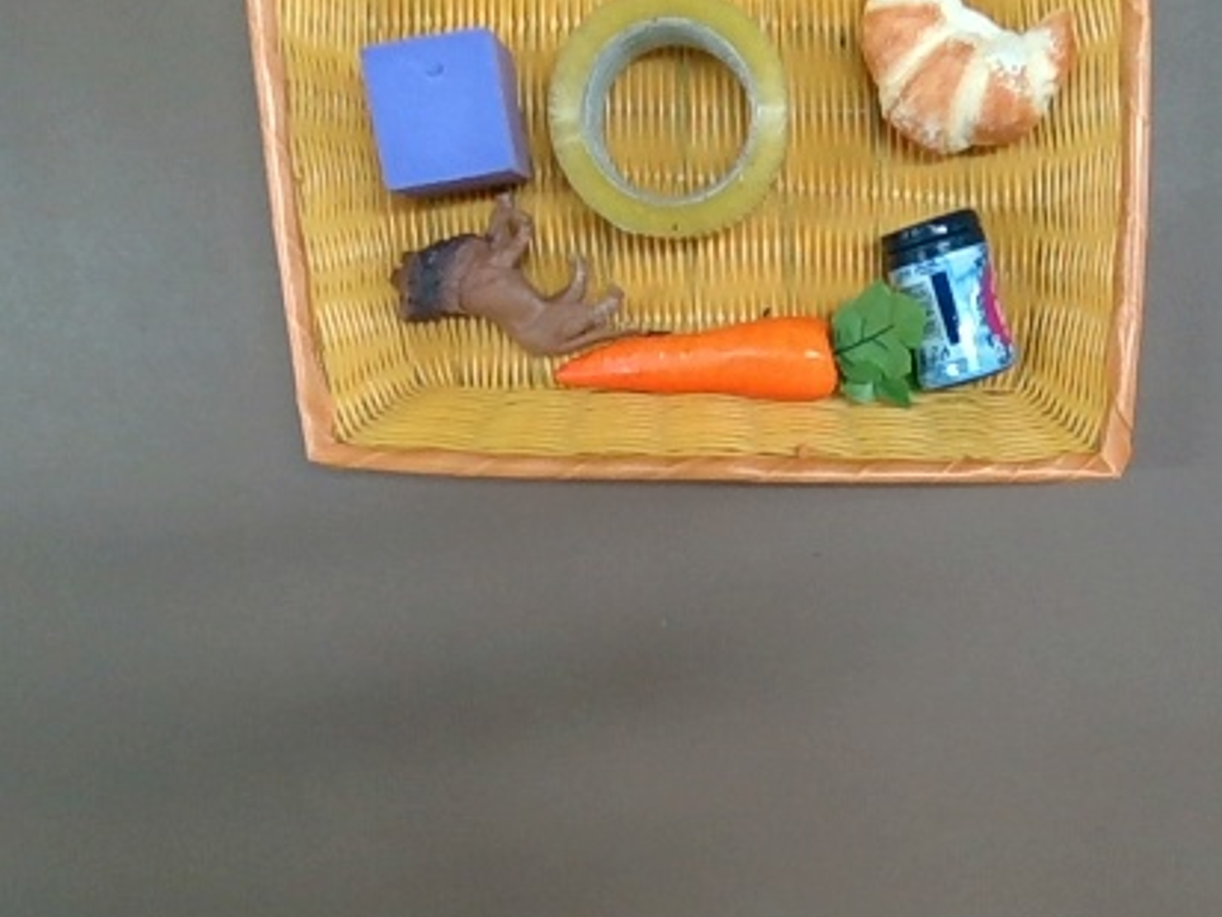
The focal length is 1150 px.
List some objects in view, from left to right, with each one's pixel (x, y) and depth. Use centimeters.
- blue block: [445, 113]; 51.0 cm
- brown animal figurine: [466, 273]; 55.5 cm
- orange carrot: [767, 356]; 56.3 cm

